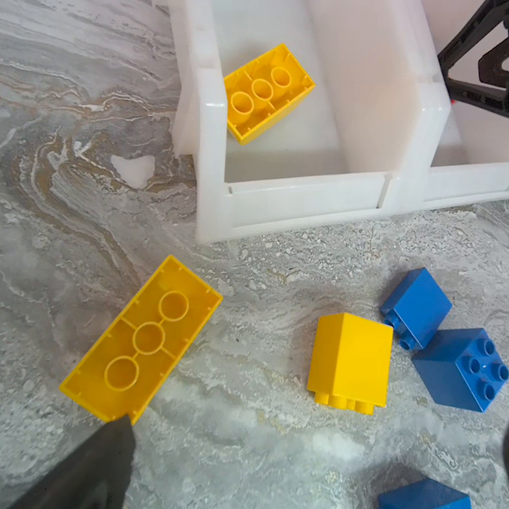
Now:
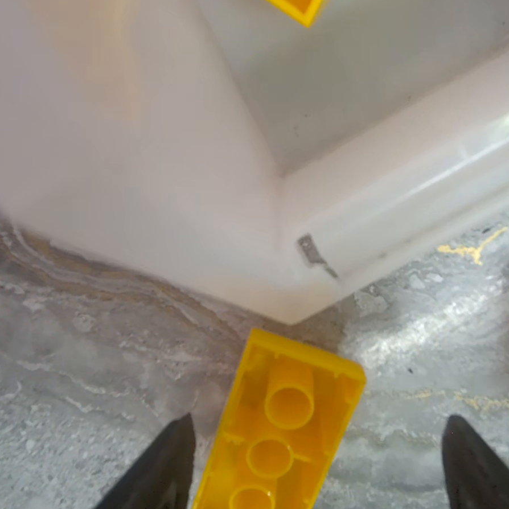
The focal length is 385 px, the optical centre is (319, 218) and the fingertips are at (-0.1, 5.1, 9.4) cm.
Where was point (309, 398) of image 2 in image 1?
[186, 303]
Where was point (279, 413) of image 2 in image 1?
[166, 308]
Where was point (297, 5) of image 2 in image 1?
[240, 132]
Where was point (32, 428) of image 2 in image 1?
out of view
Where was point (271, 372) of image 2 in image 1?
[170, 281]
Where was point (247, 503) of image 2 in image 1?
[118, 373]
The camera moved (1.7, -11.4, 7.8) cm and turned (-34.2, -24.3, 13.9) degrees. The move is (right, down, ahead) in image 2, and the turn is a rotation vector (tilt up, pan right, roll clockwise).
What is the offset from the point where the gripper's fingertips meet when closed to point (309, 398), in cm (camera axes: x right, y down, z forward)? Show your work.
In image 1: (186, 303)
Lens distortion: small
Corrected for the turn = (186, 303) rotated by (34.2, 24.3, -13.9) degrees = (351, 74)
Disparity in y = 74 - 398 = -324 px
Pixels from centre = 74 - 218 = -144 px
Depth = (focal length * move down - pixels from centre * move ahead) / disparity = (385 * (-11.4) - (-144) * 7.8) / (-324) = (-4389 - (-1123.2)) / (-324) = -3265.8 / (-324) = 10.1 cm
Right of the camera: about -0.3 cm
Down from the camera: about 4.4 cm
From the fingertips = (right, down, depth) - fingertips = (-0.3, 4.4, 10.1) - (-0.1, 5.1, 9.4) = (-0.2, -0.7, 0.7) cm
Would closing now pinch that exact spot? maybe
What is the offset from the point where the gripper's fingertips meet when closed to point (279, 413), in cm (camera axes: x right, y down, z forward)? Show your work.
In image 1: (166, 308)
Lens distortion: small
Corrected for the turn = (166, 308) rotated by (34.2, 24.3, -13.9) degrees = (334, 84)
Disparity in y = 84 - 413 = -329 px
Pixels from centre = 84 - 218 = -134 px
Depth = (focal length * move down - pixels from centre * move ahead) / disparity = (385 * (-11.4) - (-134) * 7.8) / (-329) = (-4389 - (-1045.2)) / (-329) = -3343.8 / (-329) = 10.2 cm
Right of the camera: about -1.0 cm
Down from the camera: about 4.8 cm
From the fingertips = (right, down, depth) - fingertips = (-1.0, 4.8, 10.2) - (-0.1, 5.1, 9.4) = (-0.9, -0.3, 0.8) cm
Would closing now pinch that exact spot? maybe
